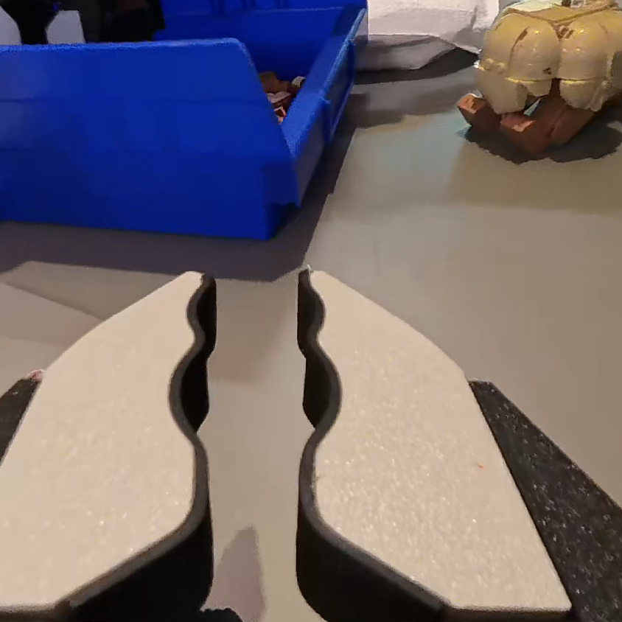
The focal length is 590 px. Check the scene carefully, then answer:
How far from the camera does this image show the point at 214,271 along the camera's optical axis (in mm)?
286

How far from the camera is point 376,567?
0.066 metres

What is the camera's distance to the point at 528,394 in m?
0.223

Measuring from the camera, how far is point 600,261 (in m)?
0.274

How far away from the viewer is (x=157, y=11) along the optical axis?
348 mm

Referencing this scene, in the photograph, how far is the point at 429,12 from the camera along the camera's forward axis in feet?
1.442

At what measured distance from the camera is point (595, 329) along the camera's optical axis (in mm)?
244

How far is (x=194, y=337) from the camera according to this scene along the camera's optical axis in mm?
101

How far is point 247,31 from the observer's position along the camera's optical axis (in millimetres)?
420

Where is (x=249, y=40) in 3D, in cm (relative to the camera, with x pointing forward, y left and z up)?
(42.3, 4.7, 19.1)
